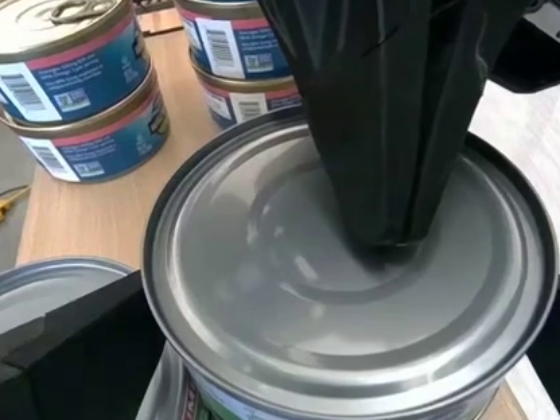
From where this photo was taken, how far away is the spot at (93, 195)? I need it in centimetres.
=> 24.6
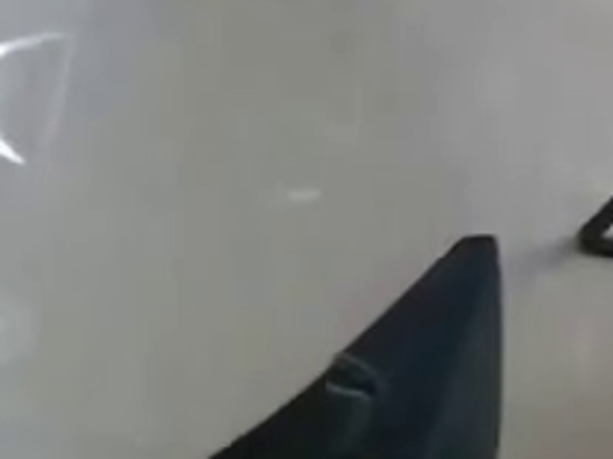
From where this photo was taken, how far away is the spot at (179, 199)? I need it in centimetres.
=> 39.9
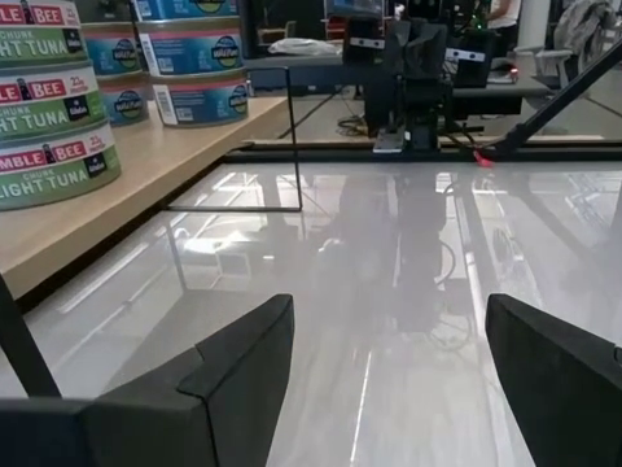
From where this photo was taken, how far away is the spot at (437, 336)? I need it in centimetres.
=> 32.3
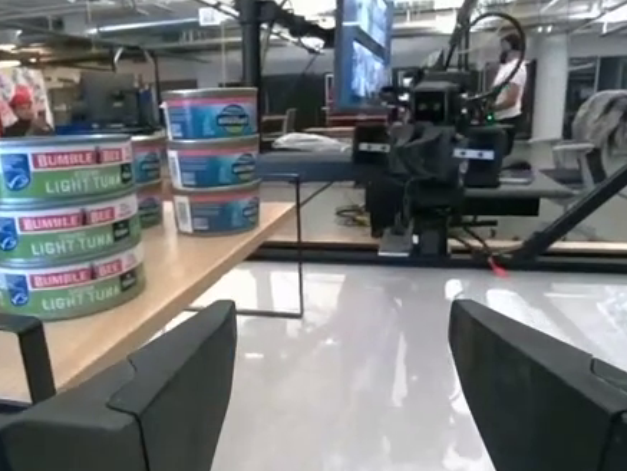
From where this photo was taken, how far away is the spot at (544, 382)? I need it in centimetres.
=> 7.2
